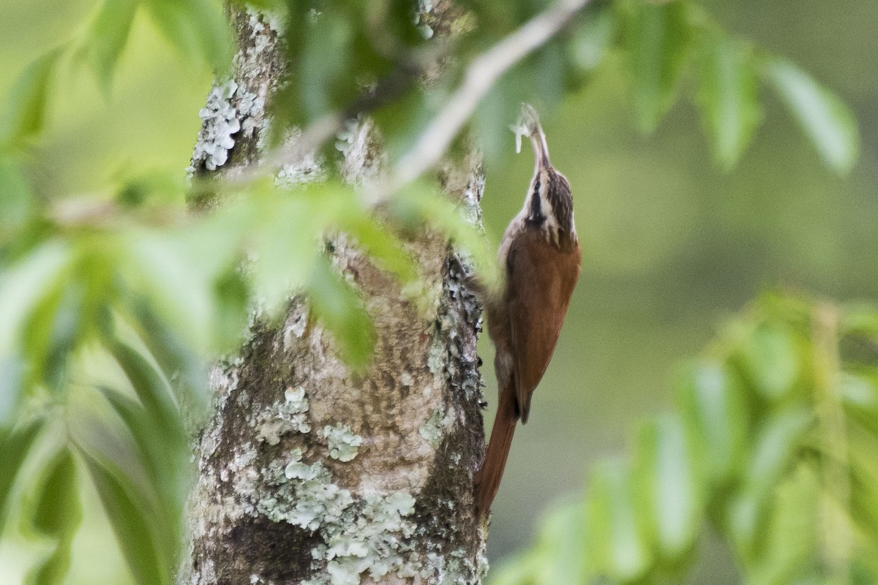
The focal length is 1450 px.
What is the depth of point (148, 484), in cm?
45.4
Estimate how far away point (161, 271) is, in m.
0.376
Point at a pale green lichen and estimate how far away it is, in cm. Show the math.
Location: (222, 123)
Edges: (192, 172), (240, 86)
Span in pixels = √((240 - 192)² + (172 - 86)²) = 98 px
Actual span ≈ 4.4 cm
Distance from the camera = focal length · actual span / span in pixels = 1450 · 4.4 / 98 = 65.1 cm
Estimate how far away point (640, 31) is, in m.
0.490
